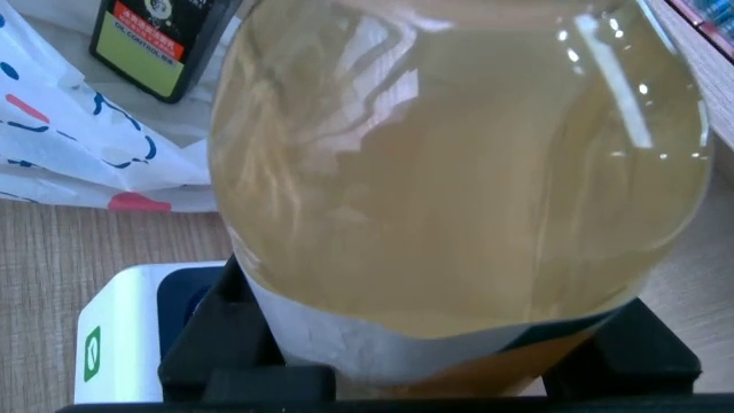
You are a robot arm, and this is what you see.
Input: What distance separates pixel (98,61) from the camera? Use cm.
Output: 23.6 cm
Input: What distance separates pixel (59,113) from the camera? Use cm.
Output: 13.1 cm
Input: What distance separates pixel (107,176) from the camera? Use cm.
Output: 15.9 cm
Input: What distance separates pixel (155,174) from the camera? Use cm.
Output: 15.9 cm
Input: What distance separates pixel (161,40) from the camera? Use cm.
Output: 22.6 cm
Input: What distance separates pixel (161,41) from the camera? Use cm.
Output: 22.6 cm
